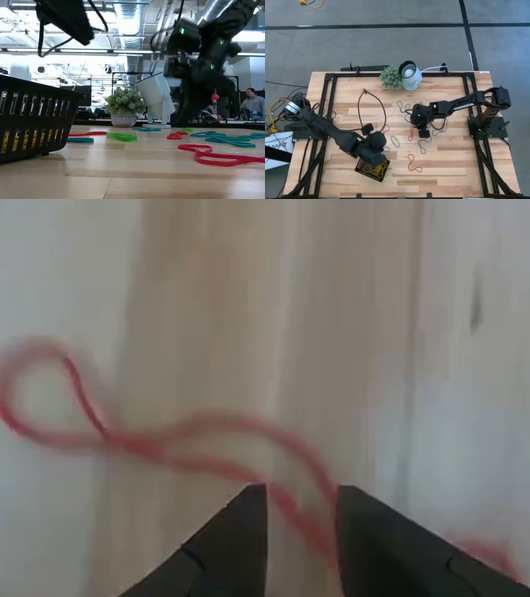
how far apart the surface at <425, 391> and the surface at <354, 418>
Answer: 2.0 cm
From where this photo was taken, how far away is the surface at <96, 286>?
[A] 26.8 cm [B] 14.0 cm [C] 51.4 cm [D] 7.3 cm
Answer: B
Checking: how far is the surface at <238, 309> from the surface at <167, 487>?
[A] 2.7 cm [B] 5.1 cm
Answer: B
Guess how far the surface at <354, 418> is from the lens.
[A] 6.2 cm [B] 13.3 cm
Answer: B
Distance of the surface at <167, 487> from the lens?
[A] 7.5 cm [B] 12.9 cm
Answer: B
Need depth of the surface at <101, 497> from the camera.
[A] 46.9 cm [B] 24.6 cm [C] 12.9 cm
Answer: C
